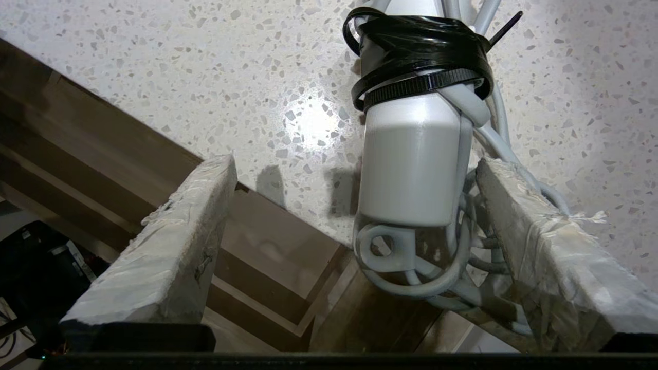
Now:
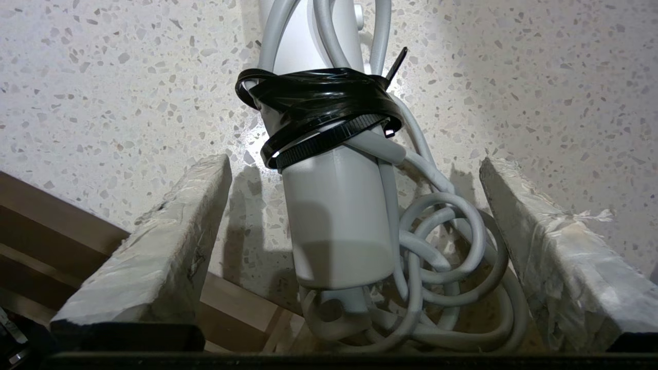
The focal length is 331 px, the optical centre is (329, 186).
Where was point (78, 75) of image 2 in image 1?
[196, 29]
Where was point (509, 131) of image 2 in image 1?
[609, 102]
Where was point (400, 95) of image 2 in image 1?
[495, 60]
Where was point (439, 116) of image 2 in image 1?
[534, 83]
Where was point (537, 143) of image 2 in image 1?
[640, 116]
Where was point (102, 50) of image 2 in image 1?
[217, 6]
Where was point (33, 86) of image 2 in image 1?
[157, 39]
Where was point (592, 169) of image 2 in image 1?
out of view
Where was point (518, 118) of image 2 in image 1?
[621, 88]
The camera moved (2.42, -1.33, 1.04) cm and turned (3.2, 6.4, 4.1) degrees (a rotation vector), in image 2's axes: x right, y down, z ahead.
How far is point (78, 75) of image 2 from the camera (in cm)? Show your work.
Match in image 1: (196, 29)
Lens distortion: small
Corrected for the turn = (196, 29) rotated by (-3.2, -6.4, -4.1) degrees = (144, 55)
Parallax in x = 144 - 78 = 66 px
Pixels from centre = 144 - 329 = -185 px
Depth = (focal length * move right - pixels from centre * move ahead) / parallax = (331 * 2.42 - (-185) * 1.04) / 66 = (801.02 - (-192.4)) / 66 = 993.42 / 66 = 15.1 cm
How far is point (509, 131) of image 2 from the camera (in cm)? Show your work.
Match in image 1: (609, 102)
Lens distortion: small
Corrected for the turn = (609, 102) rotated by (-3.2, -6.4, -4.1) degrees = (543, 111)
Parallax in x = 543 - 509 = 34 px
Pixels from centre = 543 - 329 = 214 px
Depth = (focal length * move right - pixels from centre * move ahead) / parallax = (331 * 2.42 - 214 * 1.04) / 34 = (801.02 - 222.56) / 34 = 578.46 / 34 = 17.0 cm
